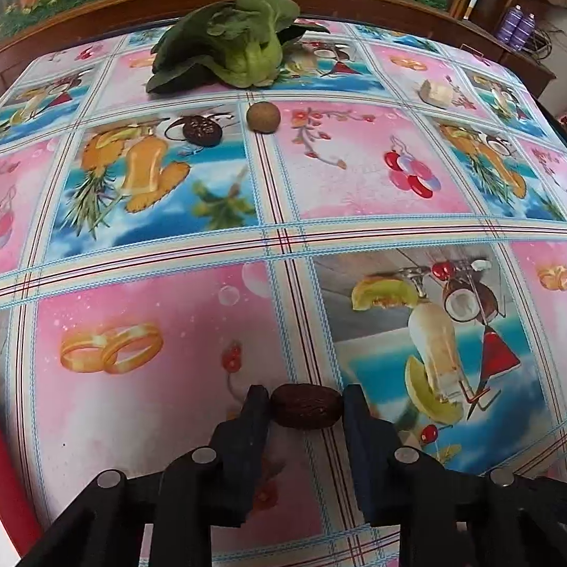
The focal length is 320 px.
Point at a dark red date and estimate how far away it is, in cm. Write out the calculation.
Pixel: (306, 406)
Opposite edges: (306, 431), (307, 383)
Apparent span = sqrt((307 - 306)**2 + (431 - 383)**2) = 48 px
Actual span ~ 1.9 cm
Depth = focal length * actual span / apparent span = 320 * 1.9 / 48 = 12.7 cm
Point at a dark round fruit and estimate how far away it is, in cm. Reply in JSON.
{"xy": [201, 129], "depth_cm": 16.8}
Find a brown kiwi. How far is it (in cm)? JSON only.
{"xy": [263, 116], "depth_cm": 17.9}
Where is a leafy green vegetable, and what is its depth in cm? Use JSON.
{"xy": [229, 47], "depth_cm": 17.4}
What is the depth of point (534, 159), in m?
0.266
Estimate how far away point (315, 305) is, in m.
0.148
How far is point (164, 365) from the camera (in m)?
0.126
